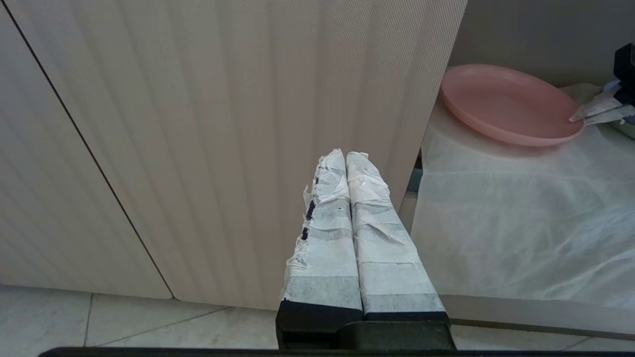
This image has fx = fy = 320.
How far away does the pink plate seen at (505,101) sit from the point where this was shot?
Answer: 494mm
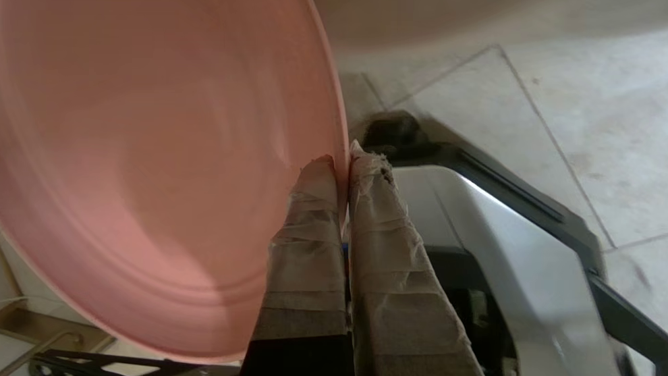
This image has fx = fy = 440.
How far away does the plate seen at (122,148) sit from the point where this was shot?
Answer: 205mm
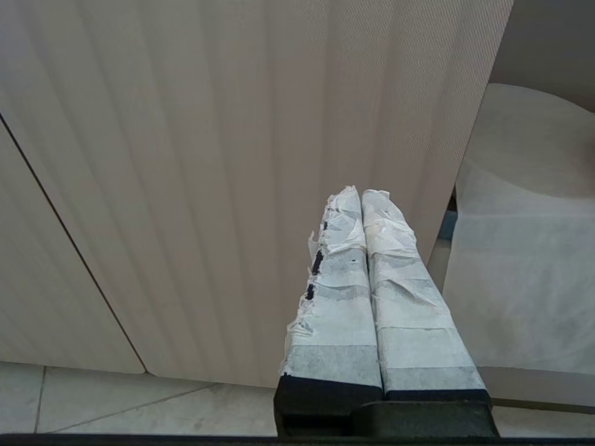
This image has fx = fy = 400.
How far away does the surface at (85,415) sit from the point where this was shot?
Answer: 741mm
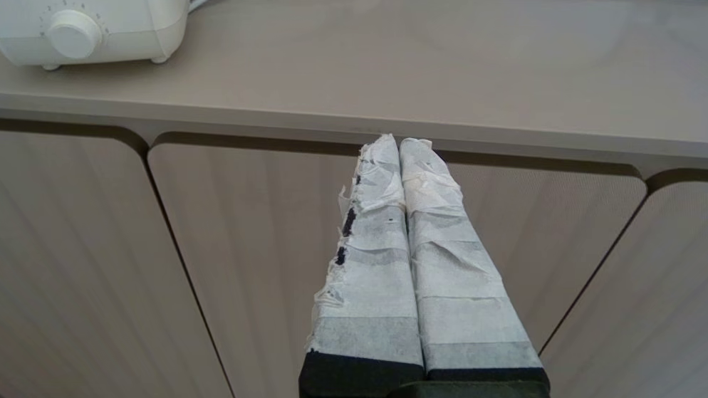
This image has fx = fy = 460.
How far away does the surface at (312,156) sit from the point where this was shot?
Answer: 362mm
